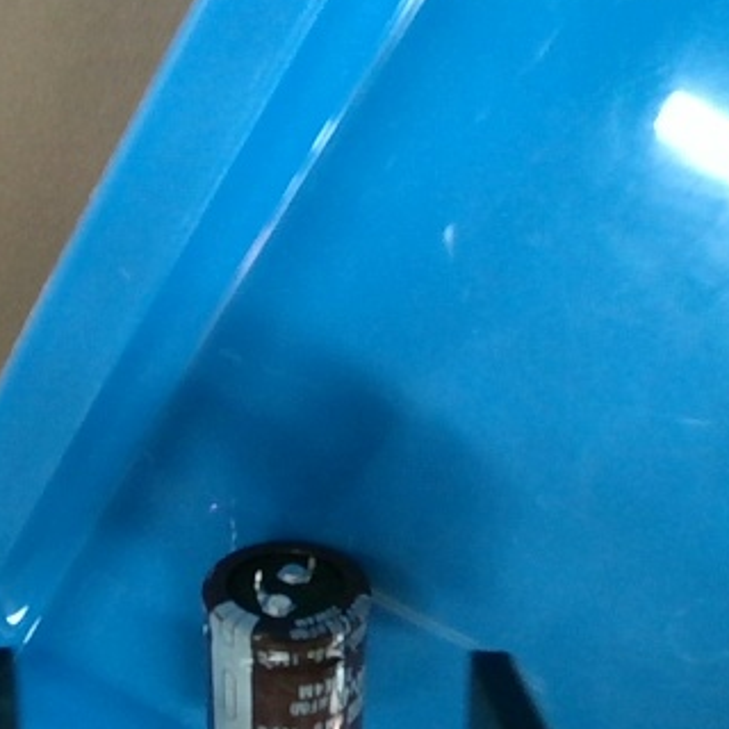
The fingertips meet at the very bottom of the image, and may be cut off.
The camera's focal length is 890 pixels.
[request] How far are you from the small dark-brown cylindrical electrolytic capacitor at (290, 684)? Measure from the fingertips. Answer in inches.
[reply] 1 inch
